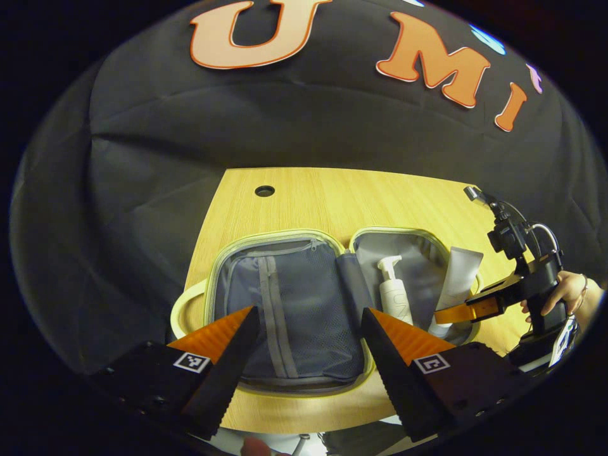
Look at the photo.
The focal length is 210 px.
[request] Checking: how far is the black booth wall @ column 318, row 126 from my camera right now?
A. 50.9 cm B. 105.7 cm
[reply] A. 50.9 cm
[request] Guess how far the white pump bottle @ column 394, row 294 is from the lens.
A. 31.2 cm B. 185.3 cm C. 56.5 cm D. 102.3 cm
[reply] A. 31.2 cm
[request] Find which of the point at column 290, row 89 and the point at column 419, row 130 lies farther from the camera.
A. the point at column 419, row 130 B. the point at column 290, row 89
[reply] A. the point at column 419, row 130
